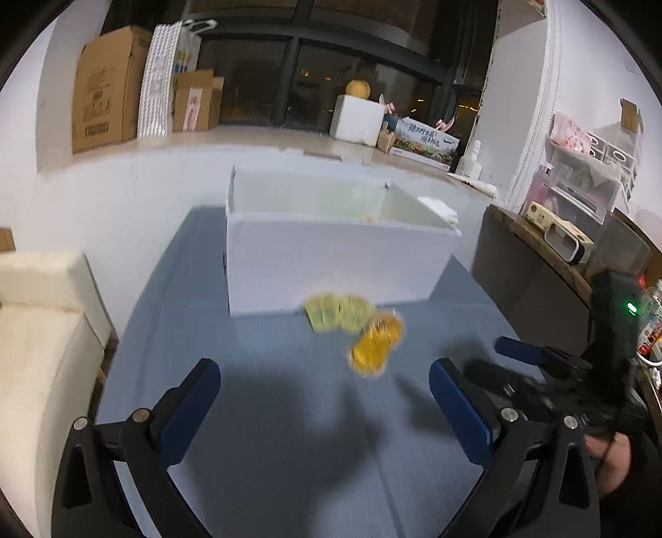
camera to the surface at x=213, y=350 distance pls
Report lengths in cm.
23.3
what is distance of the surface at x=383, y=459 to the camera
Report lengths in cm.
18.0
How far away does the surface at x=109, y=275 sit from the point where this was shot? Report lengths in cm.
54.3
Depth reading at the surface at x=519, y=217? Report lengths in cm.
66.8
